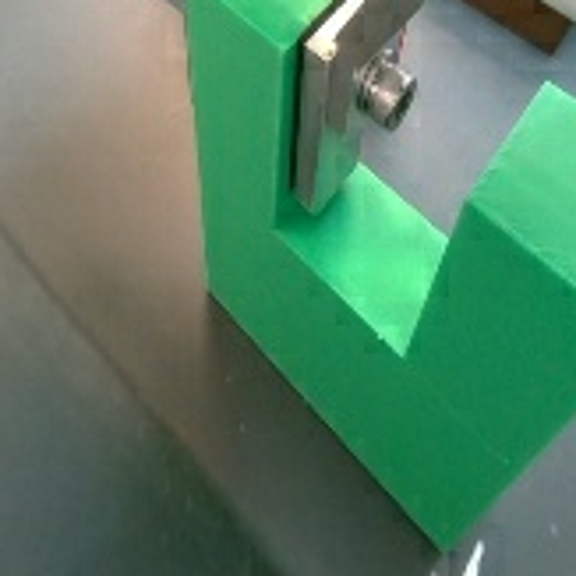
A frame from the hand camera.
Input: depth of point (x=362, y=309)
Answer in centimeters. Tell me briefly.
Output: Estimated at 14.1cm.
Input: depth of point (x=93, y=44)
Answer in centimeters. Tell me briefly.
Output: Estimated at 25.0cm.
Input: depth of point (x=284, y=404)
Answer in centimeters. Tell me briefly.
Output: Estimated at 18.7cm.
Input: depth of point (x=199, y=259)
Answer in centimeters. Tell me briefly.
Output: Estimated at 20.8cm.
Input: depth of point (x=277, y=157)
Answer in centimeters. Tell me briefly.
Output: Estimated at 13.2cm.
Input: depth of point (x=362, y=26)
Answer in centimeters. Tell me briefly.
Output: Estimated at 11.3cm.
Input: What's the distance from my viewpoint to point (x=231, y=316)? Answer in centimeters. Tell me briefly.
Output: 19.8cm from the camera.
